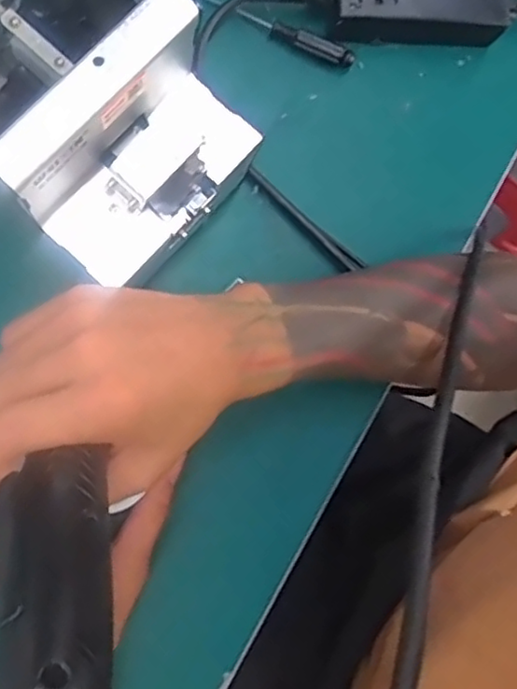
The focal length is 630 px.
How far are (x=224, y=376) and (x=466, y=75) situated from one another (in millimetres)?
301

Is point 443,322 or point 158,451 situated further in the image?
point 443,322

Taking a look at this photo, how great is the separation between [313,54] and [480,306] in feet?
0.663

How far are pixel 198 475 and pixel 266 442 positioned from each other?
0.154ft

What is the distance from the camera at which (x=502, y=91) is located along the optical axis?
1.492 ft

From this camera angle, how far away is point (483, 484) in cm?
55.0

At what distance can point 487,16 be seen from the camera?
42.2 cm

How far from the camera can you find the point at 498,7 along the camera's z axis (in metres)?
0.427

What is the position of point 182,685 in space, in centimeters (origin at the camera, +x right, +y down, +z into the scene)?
(-4.7, 18.7, 38.5)

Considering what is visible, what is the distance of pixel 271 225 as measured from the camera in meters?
0.413

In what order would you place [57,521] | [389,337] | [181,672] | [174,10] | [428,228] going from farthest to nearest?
[428,228] → [181,672] → [389,337] → [174,10] → [57,521]

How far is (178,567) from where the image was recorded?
1.312ft

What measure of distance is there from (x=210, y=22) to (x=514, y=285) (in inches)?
10.18

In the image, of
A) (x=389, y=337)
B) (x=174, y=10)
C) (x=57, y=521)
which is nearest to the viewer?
(x=57, y=521)

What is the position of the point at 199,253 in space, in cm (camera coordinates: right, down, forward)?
(-4.0, -6.1, 40.8)

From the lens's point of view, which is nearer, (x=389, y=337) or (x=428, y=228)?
(x=389, y=337)

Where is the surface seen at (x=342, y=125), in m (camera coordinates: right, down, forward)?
(0.057, -0.155, 0.436)

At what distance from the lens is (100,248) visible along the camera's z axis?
0.320m

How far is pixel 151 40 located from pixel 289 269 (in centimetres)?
18.4

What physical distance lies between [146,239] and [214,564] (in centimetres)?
20.5

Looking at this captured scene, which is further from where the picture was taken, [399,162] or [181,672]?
[399,162]

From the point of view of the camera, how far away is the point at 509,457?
561 mm

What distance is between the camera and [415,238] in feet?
1.469
